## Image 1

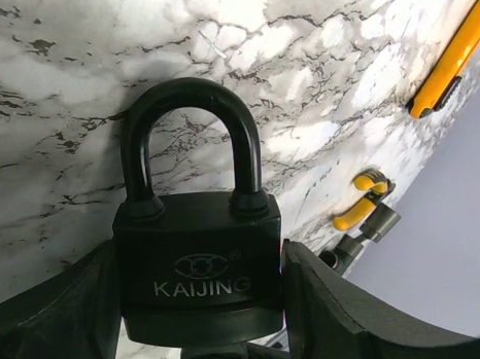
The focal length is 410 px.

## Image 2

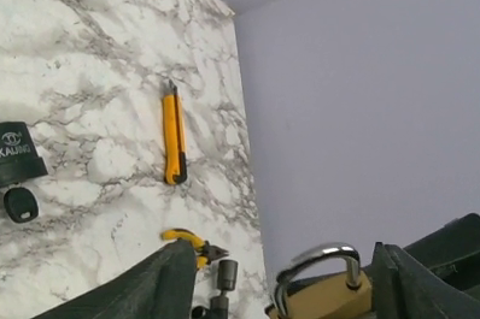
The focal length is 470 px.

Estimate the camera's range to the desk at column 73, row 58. 48 centimeters.
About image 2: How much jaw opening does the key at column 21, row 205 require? 2 centimeters.
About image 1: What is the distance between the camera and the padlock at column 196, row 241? 12 centimeters.
